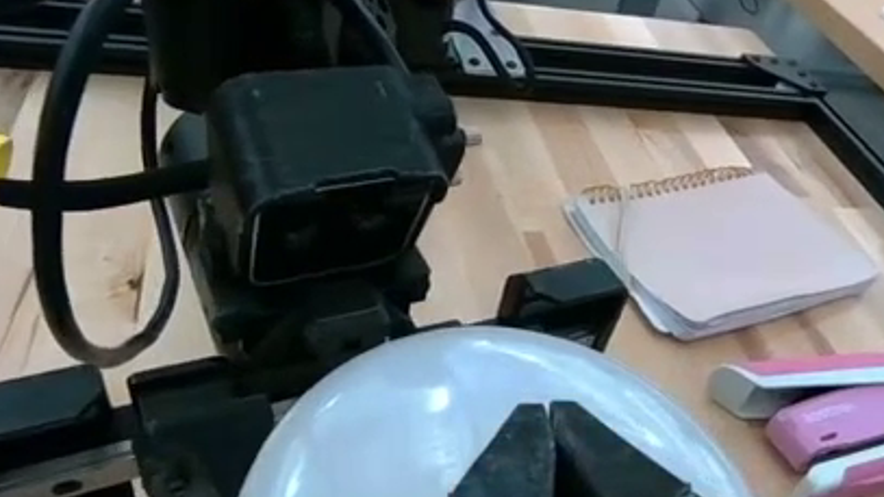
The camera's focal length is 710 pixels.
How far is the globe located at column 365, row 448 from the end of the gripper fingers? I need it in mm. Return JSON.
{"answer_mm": 33}
